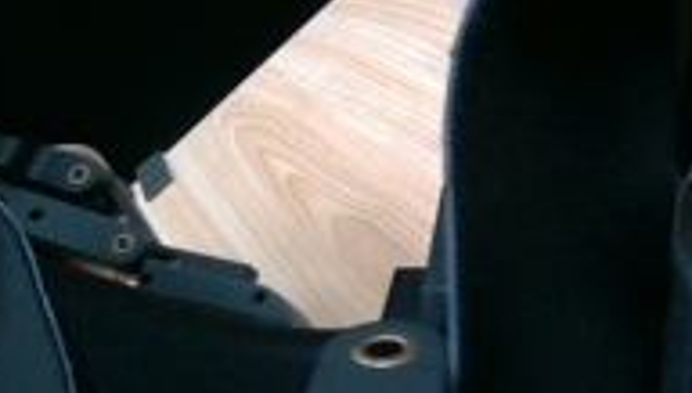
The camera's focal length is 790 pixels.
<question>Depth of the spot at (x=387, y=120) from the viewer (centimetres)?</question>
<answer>roughly 43 cm</answer>
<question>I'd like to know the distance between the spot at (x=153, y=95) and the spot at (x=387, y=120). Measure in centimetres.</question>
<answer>roughly 63 cm</answer>
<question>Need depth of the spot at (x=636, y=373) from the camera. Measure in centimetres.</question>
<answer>roughly 8 cm</answer>
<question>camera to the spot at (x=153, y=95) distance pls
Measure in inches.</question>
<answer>roughly 39 in</answer>
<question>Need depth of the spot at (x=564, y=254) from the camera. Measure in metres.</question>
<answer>roughly 0.08 m</answer>
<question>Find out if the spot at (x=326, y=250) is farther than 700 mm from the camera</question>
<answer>no</answer>
